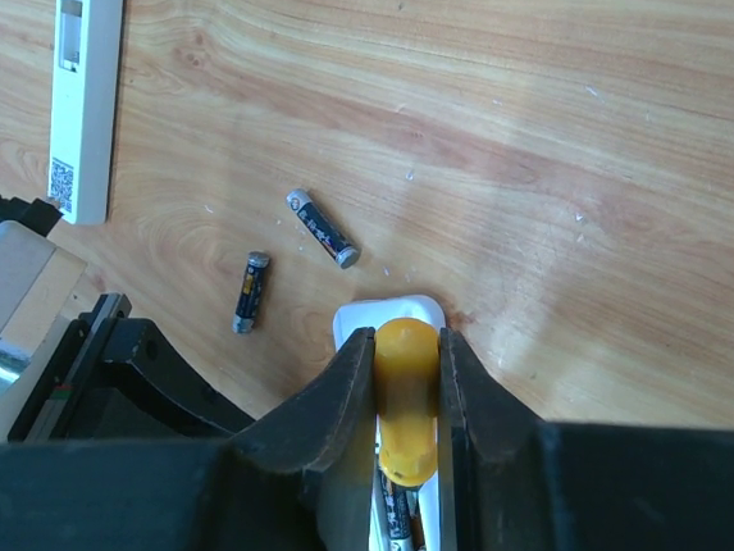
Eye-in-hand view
[request] Taking the screwdriver near (x=406, y=400) as the closer one, how much farther is the surface at (x=605, y=39), in centimetres?
[reply] 4.2
[request] From the camera's point of view, which is nearer: the surface at (x=290, y=350) or the surface at (x=609, y=71)?
[reply] surface at (x=609, y=71)
[request] Between the screwdriver near (x=406, y=400) and the surface at (x=367, y=277), how far is it, in centimetres?
[reply] 11.4
[request] How far are the surface at (x=605, y=39) and the surface at (x=290, y=350) from each other, in centimetres?
[reply] 18.8
